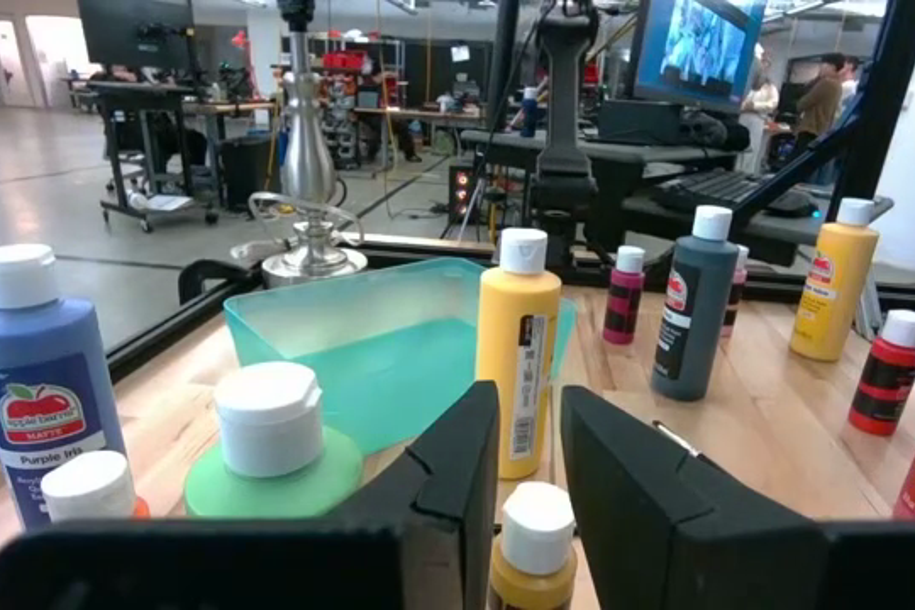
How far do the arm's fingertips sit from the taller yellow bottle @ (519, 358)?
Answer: Approx. 8.8 in.
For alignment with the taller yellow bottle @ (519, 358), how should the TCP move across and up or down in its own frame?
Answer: Right: 0.5 in, then down: 3.4 in.
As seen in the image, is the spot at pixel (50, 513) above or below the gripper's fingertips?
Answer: Below.
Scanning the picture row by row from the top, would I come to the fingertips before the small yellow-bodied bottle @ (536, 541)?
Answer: Yes.
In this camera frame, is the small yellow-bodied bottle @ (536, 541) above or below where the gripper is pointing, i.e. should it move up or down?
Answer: Down.
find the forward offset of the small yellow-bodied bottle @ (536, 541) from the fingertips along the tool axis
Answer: Approx. 2.1 in.
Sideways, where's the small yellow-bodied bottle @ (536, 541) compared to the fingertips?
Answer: Right: 0.3 in.
